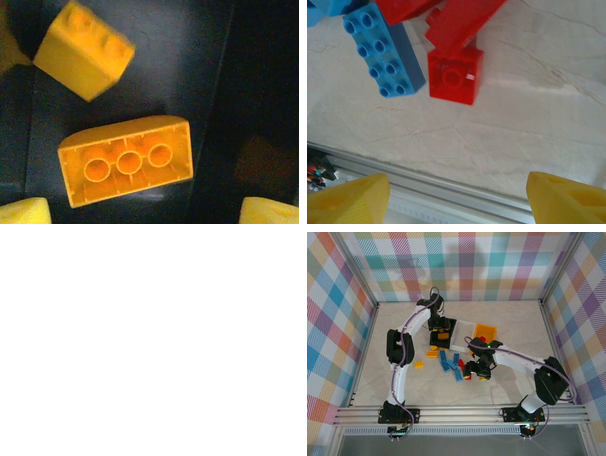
Need the farther of pixel x=292, y=27 and the long yellow brick located at x=124, y=162 from the camera.
long yellow brick located at x=124, y=162
Can you tell how far the small yellow brick located at x=84, y=50 is from the camera (cm)? Number only.
11.8
In terms of distance to the camera, which is greater: pixel x=274, y=4 or pixel x=227, y=204?
pixel x=227, y=204
